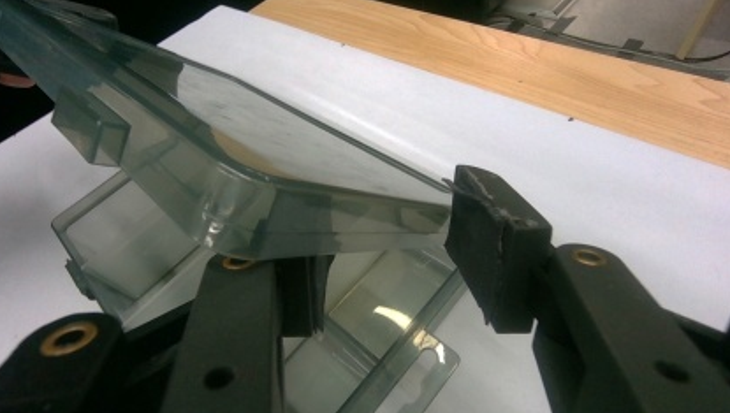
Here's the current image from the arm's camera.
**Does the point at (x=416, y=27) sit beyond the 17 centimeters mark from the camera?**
Yes.

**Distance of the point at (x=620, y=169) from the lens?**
Approx. 21.1 centimeters.

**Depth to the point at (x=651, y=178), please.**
Approx. 20.4 centimeters.

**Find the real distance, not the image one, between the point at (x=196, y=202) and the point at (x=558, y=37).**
Approx. 164.2 centimeters.

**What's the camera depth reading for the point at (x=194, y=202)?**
Approx. 6.8 centimeters.

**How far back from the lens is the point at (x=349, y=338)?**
Approx. 18.5 centimeters.

